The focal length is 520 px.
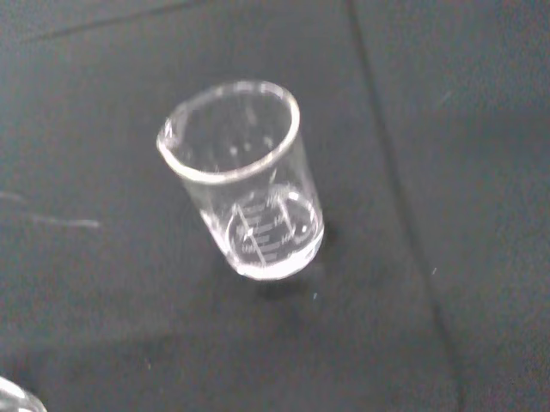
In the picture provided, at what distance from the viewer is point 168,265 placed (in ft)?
1.078

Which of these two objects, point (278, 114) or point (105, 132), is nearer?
point (278, 114)

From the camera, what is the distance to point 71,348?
30.6 cm

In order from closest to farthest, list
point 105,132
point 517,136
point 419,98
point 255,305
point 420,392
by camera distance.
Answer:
1. point 420,392
2. point 255,305
3. point 517,136
4. point 419,98
5. point 105,132

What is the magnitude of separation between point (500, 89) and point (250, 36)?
0.707 ft

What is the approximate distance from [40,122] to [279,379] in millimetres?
315

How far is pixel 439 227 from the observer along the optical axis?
0.306 metres

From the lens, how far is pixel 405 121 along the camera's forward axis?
36.4cm

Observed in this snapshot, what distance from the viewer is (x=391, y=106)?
1.233ft

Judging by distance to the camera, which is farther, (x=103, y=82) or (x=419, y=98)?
(x=103, y=82)

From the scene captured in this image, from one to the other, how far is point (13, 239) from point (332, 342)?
239mm

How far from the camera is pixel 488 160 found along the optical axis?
328 millimetres

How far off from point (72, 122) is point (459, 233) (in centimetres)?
32.0

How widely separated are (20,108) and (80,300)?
229 millimetres

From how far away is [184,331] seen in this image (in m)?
0.298

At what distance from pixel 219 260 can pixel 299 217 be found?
0.067 meters

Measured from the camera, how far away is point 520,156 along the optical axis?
32.6 centimetres

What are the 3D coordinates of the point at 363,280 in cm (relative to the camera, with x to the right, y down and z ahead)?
(4.9, 4.1, 29.5)

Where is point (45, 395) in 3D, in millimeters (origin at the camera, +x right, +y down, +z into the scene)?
(-127, 104, 292)

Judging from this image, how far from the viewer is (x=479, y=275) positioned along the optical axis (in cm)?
28.2

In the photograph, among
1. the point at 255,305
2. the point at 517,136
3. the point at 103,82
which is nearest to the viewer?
the point at 255,305

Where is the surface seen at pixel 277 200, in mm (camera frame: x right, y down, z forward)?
(0, -3, 263)

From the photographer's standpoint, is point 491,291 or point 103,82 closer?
point 491,291
